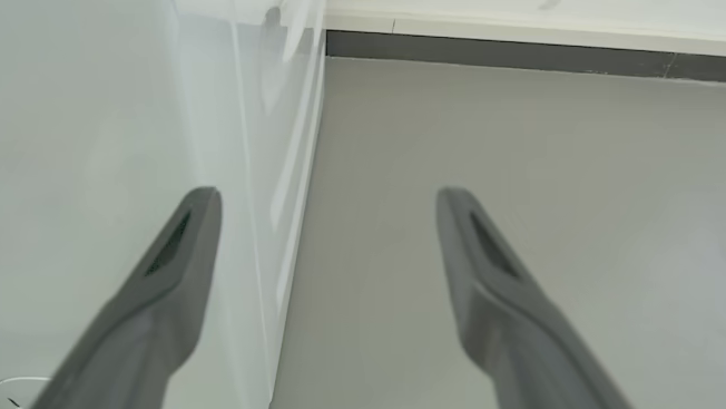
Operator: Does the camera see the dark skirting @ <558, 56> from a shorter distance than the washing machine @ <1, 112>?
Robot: No
